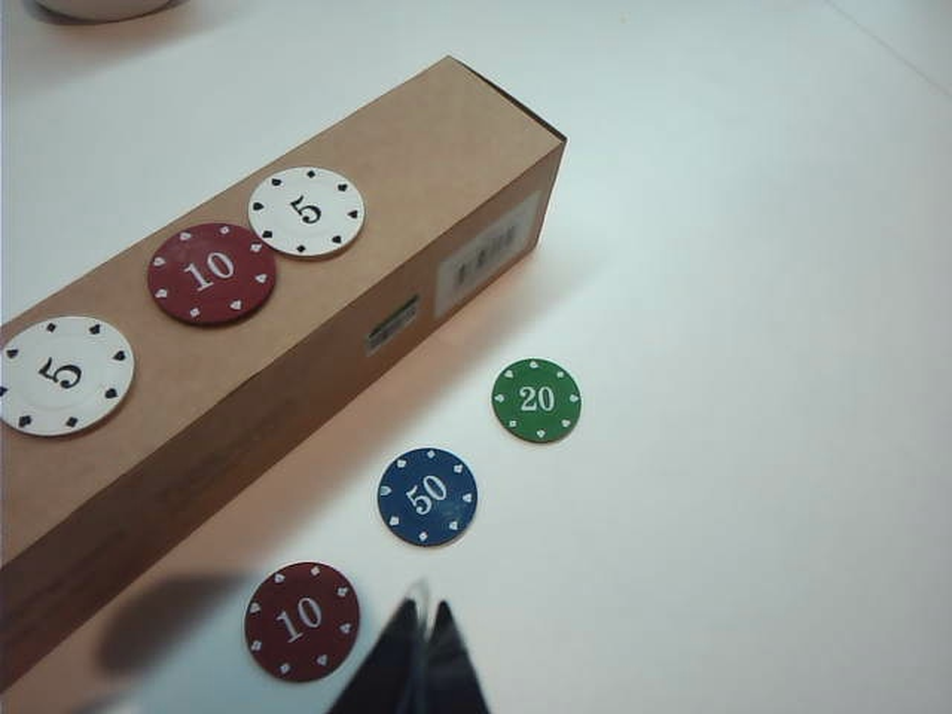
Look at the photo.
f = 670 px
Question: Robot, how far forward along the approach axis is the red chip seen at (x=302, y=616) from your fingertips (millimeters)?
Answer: 97

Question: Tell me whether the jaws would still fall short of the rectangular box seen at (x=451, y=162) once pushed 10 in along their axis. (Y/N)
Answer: N

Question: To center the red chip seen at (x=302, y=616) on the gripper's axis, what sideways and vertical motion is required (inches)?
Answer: 2.2 left and 4.4 down

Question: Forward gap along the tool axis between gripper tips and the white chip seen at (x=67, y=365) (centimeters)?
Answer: 10.4

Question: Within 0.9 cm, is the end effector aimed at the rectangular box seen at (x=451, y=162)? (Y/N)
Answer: N

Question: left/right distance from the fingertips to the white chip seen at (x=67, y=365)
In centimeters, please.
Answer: 11.3 left

